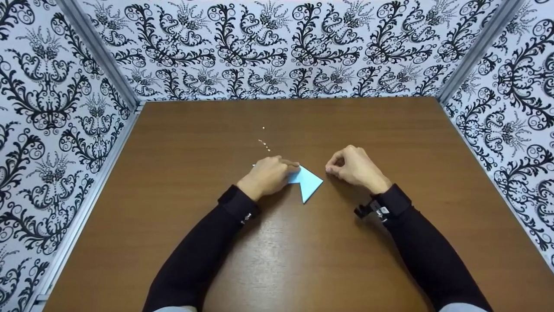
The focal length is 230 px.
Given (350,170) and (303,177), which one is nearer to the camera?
(350,170)

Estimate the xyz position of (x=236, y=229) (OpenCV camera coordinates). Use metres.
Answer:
(-0.090, 0.170, 0.511)

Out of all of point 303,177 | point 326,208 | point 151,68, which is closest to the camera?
point 326,208

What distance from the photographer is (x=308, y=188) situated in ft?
2.03

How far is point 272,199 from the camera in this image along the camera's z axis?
1.993 feet

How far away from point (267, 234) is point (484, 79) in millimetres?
828

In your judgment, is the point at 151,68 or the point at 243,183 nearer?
the point at 243,183

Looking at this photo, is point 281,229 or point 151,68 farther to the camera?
point 151,68

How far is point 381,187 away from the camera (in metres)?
0.48

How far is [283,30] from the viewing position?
674 millimetres

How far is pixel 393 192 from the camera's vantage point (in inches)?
18.67

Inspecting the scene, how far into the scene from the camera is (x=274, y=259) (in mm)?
512

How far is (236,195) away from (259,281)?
0.19 metres

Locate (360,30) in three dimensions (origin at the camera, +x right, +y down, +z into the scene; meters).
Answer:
(0.256, -0.370, 0.680)

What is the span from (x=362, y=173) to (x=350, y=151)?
6.7 centimetres

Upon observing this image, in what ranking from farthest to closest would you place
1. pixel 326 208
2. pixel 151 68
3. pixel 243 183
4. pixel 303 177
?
pixel 151 68
pixel 303 177
pixel 326 208
pixel 243 183

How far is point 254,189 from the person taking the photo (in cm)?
51.1

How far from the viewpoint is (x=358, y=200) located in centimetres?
59.9

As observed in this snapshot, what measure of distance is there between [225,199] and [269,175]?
4.52 inches

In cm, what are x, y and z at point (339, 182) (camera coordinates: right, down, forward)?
(17.8, 8.0, 63.2)

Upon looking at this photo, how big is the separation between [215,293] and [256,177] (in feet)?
0.84

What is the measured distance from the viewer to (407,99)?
867 mm

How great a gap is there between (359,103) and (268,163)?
501 mm
